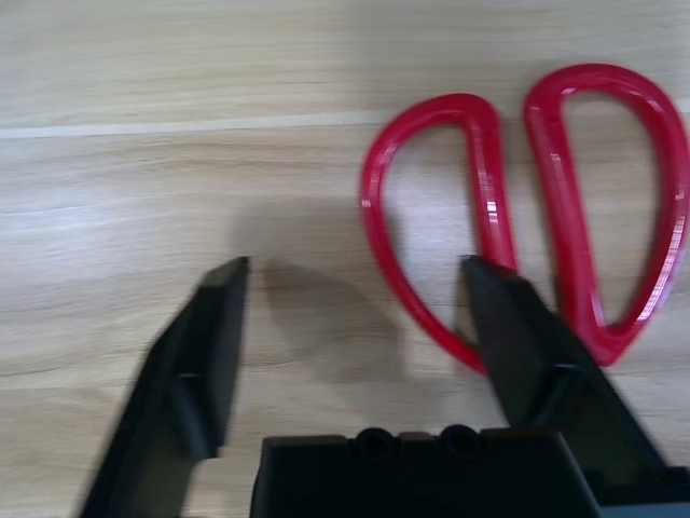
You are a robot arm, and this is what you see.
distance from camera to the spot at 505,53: 13 centimetres.
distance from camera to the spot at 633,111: 13 centimetres.
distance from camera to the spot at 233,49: 14 centimetres.
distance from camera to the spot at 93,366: 15 centimetres.
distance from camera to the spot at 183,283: 14 centimetres.
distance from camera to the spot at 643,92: 13 centimetres.
